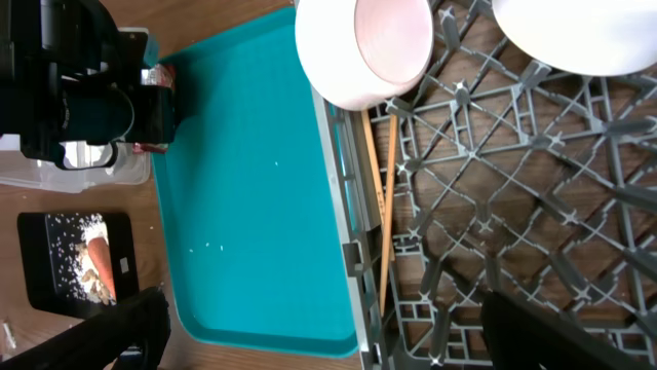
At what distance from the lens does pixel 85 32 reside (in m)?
0.27

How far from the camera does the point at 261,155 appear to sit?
1.390ft

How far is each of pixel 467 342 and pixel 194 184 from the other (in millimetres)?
392

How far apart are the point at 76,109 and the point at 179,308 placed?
1.083ft

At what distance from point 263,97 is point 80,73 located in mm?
186

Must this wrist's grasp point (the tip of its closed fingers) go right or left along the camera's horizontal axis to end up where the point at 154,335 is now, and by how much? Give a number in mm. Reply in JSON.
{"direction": "left", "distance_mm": 45}

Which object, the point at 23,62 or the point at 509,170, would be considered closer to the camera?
the point at 23,62

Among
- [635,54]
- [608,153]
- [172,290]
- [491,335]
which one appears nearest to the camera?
[491,335]

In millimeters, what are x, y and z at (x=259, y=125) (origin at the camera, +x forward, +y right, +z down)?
(421, -84, -73)

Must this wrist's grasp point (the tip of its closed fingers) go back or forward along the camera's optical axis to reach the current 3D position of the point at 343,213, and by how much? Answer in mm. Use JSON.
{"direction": "forward", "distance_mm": 182}

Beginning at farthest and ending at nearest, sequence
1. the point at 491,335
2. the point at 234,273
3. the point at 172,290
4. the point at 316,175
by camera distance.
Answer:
the point at 172,290 > the point at 234,273 > the point at 316,175 > the point at 491,335

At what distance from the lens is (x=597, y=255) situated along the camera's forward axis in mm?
285

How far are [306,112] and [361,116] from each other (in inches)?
3.11

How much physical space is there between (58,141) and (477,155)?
0.38 metres

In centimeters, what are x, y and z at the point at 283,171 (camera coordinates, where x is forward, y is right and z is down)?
(41.1, -5.1, -1.5)

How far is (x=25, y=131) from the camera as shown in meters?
0.25

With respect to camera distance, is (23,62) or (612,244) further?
(612,244)

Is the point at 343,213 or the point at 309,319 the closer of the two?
the point at 343,213

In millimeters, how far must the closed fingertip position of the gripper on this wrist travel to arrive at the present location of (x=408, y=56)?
217

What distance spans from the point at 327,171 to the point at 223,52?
0.859 feet

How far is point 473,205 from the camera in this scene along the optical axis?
0.32 metres

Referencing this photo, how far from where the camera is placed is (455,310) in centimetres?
32.7

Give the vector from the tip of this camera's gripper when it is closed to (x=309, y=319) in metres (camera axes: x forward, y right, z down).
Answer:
(0.322, -0.020, 0.135)

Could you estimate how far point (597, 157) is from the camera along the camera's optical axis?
27.8cm

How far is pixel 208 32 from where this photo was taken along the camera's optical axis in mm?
445

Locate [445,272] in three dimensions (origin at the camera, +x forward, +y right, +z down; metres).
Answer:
(0.325, 0.117, 0.087)

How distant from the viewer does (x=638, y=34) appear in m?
0.20
